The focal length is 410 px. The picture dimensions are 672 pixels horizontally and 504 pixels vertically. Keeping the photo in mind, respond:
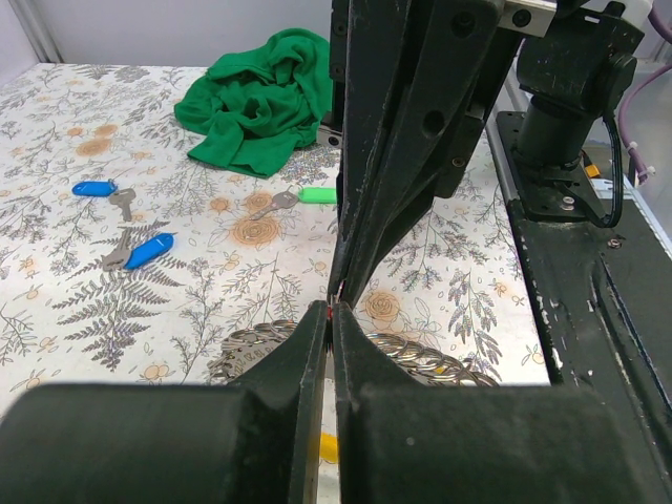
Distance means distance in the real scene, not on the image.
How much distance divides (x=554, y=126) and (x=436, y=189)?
258mm

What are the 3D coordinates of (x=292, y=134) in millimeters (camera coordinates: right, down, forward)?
(-53, -141, 472)

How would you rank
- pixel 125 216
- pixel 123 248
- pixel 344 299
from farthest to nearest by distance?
pixel 125 216, pixel 123 248, pixel 344 299

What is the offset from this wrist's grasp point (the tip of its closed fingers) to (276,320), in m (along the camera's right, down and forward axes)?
(-0.042, 0.029, 0.156)

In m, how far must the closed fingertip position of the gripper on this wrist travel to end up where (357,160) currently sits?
0.057

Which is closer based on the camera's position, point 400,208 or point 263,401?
point 263,401

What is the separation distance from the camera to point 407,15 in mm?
131

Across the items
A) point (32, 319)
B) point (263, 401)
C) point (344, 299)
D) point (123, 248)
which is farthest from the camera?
point (123, 248)

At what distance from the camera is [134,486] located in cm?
2.9

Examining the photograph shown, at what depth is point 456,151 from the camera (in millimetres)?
183

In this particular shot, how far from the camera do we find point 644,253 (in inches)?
13.38

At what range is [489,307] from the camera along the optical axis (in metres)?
0.311

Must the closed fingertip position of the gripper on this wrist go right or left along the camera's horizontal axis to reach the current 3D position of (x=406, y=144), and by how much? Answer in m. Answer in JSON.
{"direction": "right", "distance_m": 0.028}

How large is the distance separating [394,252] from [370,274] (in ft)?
0.590

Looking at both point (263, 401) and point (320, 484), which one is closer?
point (263, 401)

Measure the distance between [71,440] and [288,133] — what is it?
47.3 centimetres

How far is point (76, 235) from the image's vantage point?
1.232 ft

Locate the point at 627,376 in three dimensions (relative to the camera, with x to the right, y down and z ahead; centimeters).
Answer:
(19.2, 7.9, 26.9)

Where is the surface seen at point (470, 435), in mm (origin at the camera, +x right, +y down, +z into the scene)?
(10, 14, 31)

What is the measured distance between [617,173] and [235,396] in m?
0.410

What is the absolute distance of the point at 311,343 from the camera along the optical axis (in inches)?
4.00

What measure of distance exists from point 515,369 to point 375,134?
8.01 inches

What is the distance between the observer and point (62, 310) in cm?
31.6

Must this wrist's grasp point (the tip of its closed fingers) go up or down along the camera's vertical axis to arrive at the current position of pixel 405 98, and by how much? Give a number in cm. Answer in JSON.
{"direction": "up", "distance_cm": 7.4}

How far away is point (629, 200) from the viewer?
0.388m

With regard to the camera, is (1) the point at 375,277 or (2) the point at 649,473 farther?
(1) the point at 375,277

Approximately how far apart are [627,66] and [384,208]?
0.299m
